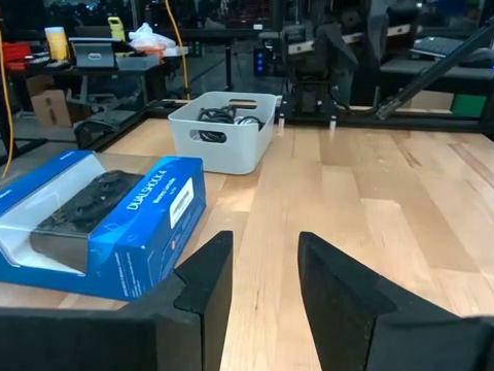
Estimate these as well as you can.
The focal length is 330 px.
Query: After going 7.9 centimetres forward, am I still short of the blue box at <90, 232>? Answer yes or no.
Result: yes
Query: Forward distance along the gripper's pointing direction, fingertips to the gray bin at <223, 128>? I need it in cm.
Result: 38.1
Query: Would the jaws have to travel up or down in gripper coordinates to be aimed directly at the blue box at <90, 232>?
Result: down
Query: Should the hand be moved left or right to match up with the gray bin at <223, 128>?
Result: left
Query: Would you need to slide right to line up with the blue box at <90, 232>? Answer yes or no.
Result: no
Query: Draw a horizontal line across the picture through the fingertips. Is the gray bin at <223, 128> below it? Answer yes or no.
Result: no
